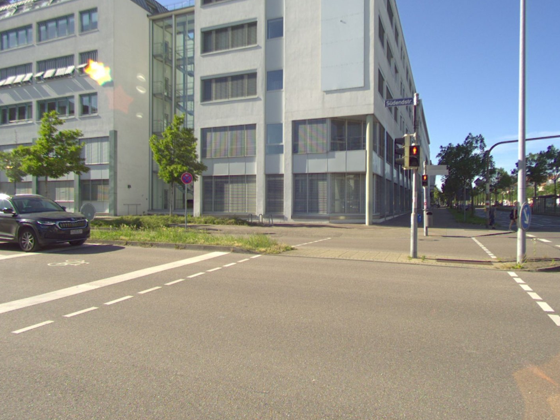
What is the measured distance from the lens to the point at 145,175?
36.0m

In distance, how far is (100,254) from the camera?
1122 centimetres

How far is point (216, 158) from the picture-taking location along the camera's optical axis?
28.7m

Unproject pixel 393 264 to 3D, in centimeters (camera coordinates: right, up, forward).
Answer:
(273, -127, 950)

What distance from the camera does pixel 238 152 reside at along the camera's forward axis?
3124cm

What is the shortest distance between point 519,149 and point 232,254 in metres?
7.63

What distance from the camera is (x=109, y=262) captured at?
32.3 feet

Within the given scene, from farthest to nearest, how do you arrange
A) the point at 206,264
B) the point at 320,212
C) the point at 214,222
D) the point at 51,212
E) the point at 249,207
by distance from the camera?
the point at 249,207, the point at 320,212, the point at 214,222, the point at 51,212, the point at 206,264

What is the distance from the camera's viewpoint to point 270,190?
27.3m

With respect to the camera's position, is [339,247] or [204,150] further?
[204,150]

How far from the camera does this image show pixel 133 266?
30.0 ft

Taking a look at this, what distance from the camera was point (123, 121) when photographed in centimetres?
3346

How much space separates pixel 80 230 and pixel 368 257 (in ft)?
28.2

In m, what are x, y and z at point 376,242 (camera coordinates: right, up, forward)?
(3.91, -1.26, 16.00)

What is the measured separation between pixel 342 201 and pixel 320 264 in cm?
1704

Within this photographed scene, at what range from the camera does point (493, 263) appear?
377 inches

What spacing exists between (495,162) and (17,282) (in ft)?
115

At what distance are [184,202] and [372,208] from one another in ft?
63.2

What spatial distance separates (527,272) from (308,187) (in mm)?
18522

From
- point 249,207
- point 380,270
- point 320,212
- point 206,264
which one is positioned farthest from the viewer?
point 249,207

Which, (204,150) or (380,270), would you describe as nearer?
(380,270)

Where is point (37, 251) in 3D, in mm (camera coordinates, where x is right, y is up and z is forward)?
(-7156, -1192, 11577)

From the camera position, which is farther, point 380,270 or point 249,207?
point 249,207
